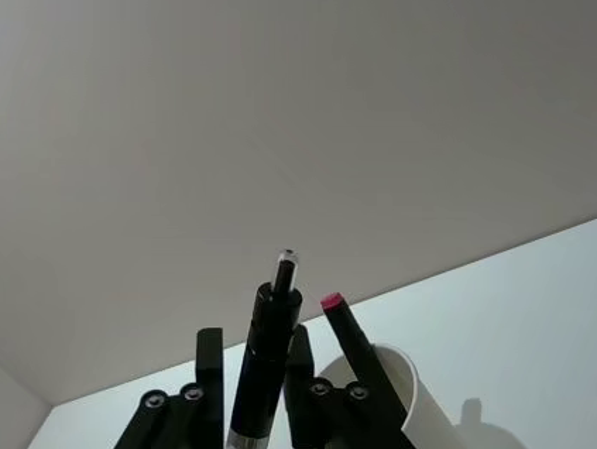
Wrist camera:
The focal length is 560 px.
Which is closer to where the photo was taken from, the surface at (182, 99) or the surface at (213, 204)?
the surface at (182, 99)
How far into the scene is the surface at (85, 305), counting from the camera?
Approximately 74.6 centimeters.
what is distance of the surface at (417, 44) to the camera
Close to 43.4 centimeters.
